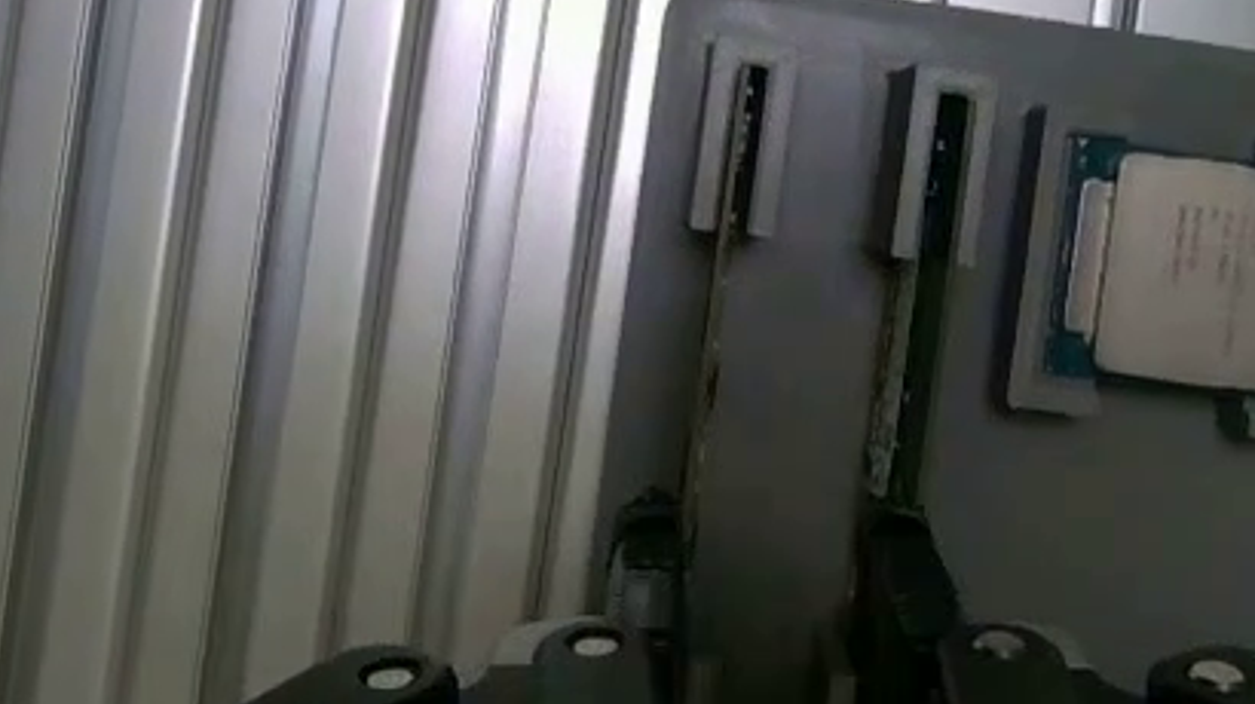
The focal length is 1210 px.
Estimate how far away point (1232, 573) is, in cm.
23.7
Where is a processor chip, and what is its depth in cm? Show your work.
Location: (1195, 258)
Opposite edges: (1178, 383), (1207, 161)
Span in pixels = √((1207 - 1178)² + (383 - 161)²) = 224 px
Physical span ≈ 4.2 cm
Distance = focal length × physical span / span in pixels = 1210 × 4.2 / 224 = 22.7 cm
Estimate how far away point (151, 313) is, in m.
0.24
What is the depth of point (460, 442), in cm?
24.2
